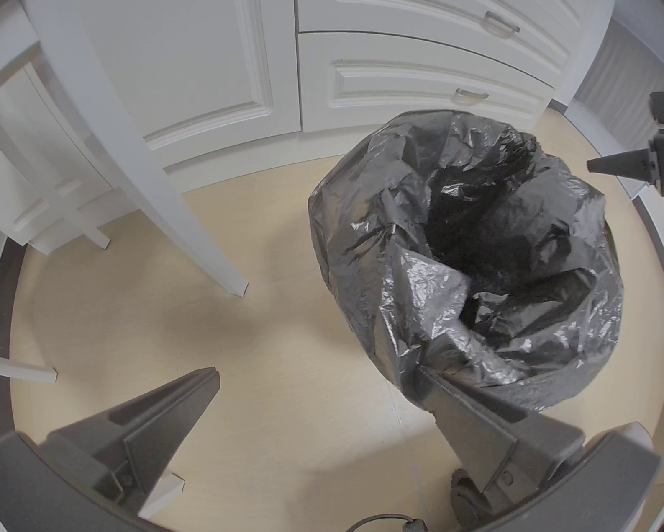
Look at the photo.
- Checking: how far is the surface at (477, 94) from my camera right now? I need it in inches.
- 14.5in or so.
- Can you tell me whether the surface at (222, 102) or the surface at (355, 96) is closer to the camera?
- It's the surface at (222, 102).
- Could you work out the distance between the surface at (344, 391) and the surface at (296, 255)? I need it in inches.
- They're about 8.7in apart.
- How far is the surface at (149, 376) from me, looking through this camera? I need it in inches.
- The depth is 9.8in.
